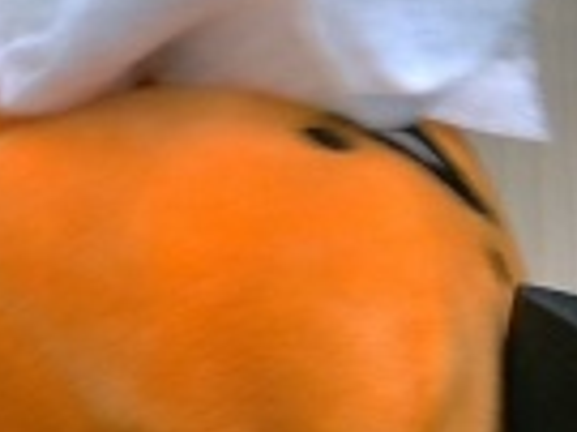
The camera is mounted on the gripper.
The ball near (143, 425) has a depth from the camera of 8.6 cm.
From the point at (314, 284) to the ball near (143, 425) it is 2.2 cm.
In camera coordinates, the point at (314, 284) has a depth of 9.4 cm.
